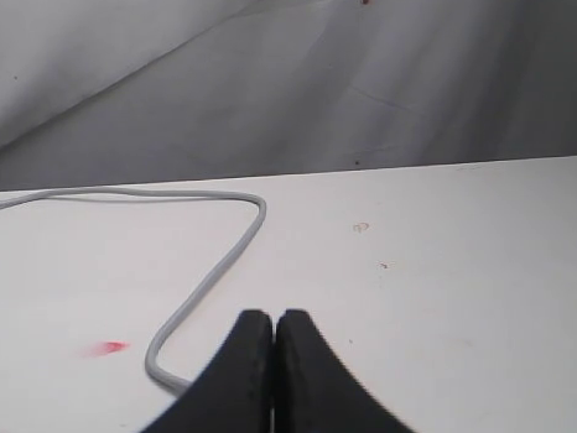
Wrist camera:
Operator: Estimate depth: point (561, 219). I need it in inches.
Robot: About 22.4 in
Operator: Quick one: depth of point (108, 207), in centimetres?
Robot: About 65.8 cm
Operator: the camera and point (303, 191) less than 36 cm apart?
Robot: No
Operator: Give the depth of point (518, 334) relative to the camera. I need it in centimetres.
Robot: About 43.2 cm
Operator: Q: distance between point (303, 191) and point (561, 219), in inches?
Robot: About 9.8 in
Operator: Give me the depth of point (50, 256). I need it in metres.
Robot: About 0.571 m
